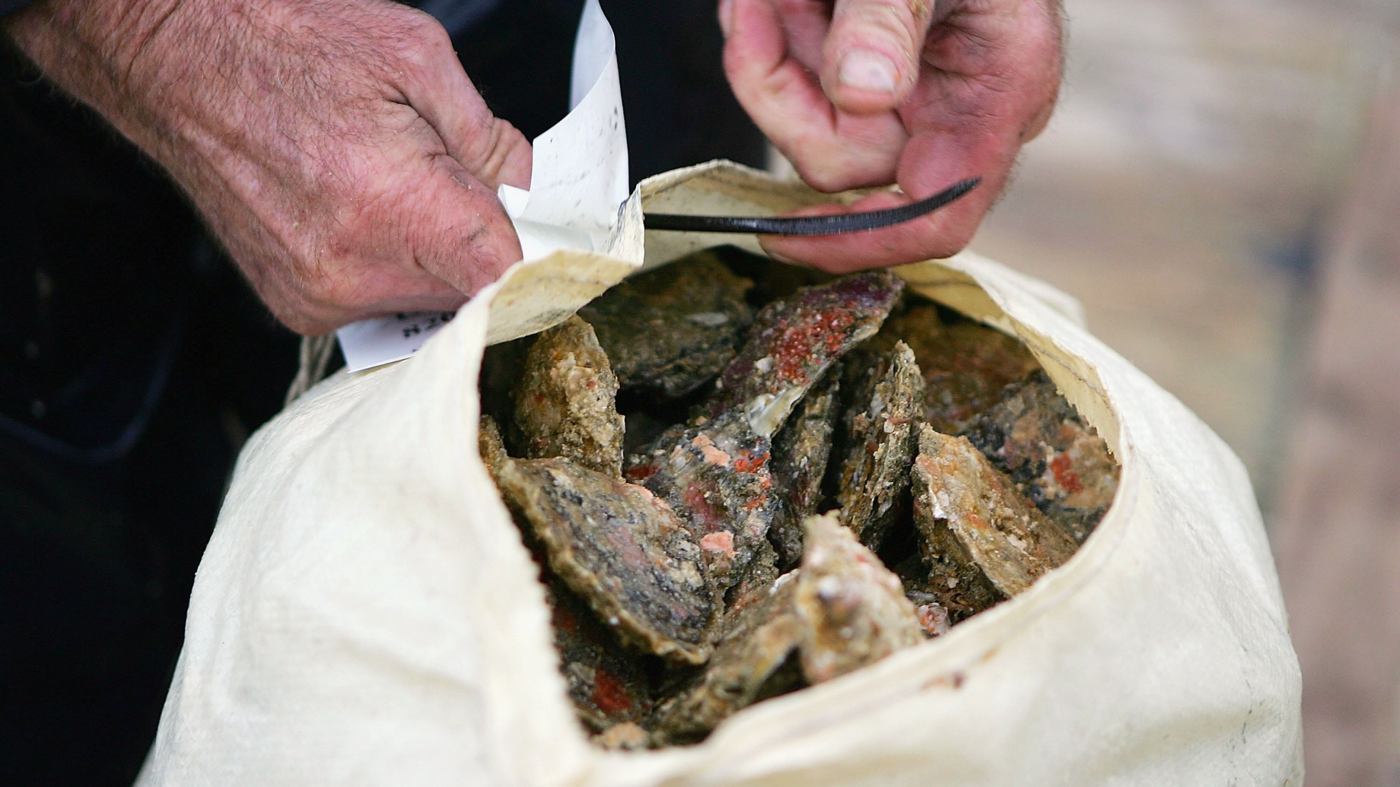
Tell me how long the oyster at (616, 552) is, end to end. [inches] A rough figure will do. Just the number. 3
